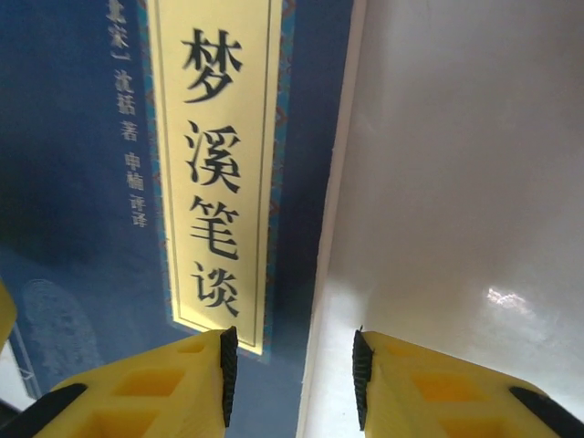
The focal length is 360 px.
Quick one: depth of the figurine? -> not found
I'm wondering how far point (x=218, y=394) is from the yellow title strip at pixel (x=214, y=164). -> 0.053 m
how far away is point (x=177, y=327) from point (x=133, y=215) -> 0.040 m
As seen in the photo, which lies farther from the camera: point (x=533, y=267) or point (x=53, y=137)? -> point (x=53, y=137)
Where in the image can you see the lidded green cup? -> no lidded green cup visible
